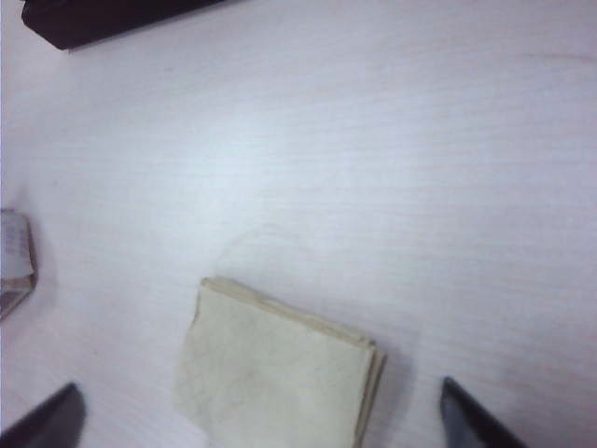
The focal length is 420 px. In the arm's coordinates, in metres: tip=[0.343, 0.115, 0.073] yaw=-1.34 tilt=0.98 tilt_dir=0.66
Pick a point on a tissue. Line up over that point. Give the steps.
Tissue: pixel (281, 374)
Where the gripper would land: (339, 381)
Error right in the picture ≈ -0.021 m
Error up in the picture ≈ 0.002 m
Picture right, in the arm's axes = (cos(yaw), sin(yaw)) = (cos(-1.34), sin(-1.34)) = (0.229, -0.973)
Picture up, in the arm's axes = (-sin(yaw), cos(yaw)) = (0.973, 0.229)
Move = error right * picture right + error up * picture up = -0.021 * (0.229, -0.973) + 0.002 * (0.973, 0.229) = (-0.003, 0.021) m
Goal = tip + move = (0.343, 0.115) + (-0.003, 0.021) = (0.340, 0.136) m
Distance to move = sqrt((-0.003)^2 + 0.021^2) = 0.021 m
Lined up before the move (within 0.02 m)? 0.021 >= 0.02, so no
